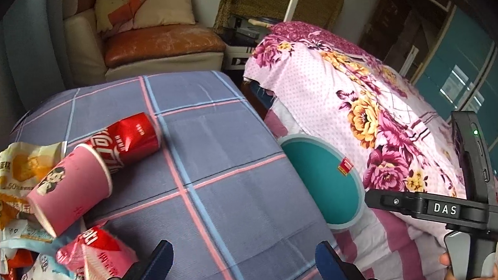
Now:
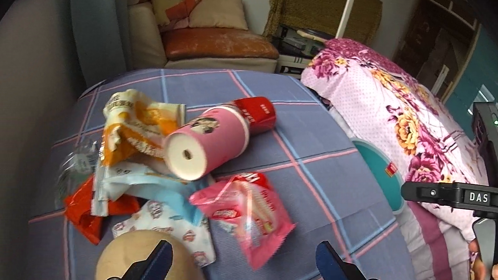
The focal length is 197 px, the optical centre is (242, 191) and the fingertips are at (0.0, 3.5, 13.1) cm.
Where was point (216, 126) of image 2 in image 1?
[61, 179]
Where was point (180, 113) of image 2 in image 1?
[60, 153]
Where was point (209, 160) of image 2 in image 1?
[53, 222]
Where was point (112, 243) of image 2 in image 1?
out of view
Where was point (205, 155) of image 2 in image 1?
[47, 219]
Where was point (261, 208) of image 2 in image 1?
[99, 275]
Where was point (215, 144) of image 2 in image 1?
[58, 202]
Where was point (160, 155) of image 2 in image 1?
[33, 212]
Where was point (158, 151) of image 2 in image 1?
[30, 208]
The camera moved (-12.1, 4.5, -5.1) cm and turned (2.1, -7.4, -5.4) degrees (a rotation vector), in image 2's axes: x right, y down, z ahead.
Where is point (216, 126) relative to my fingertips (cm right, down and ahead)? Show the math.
Same point in image 1: (61, 179)
Lens distortion: too large to triangulate
Depth by eye: about 19.5 cm
Right of the camera: about -2.7 cm
Down from the camera: about -6.7 cm
Offset = (right, down, depth) - fingertips = (-2.7, -6.7, 19.5) - (0.0, 3.5, 13.1) = (-2.7, -10.2, 6.4) cm
Would closing now pinch that exact spot? no
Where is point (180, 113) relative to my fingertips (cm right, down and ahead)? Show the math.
Same point in image 1: (60, 153)
Lens distortion: too large to triangulate
Depth by eye: about 24.0 cm
Right of the camera: about -8.3 cm
Down from the camera: about -10.5 cm
Offset = (right, down, depth) - fingertips = (-8.3, -10.5, 24.0) - (0.0, 3.5, 13.1) = (-8.3, -14.0, 10.9) cm
Would closing now pinch that exact spot? no
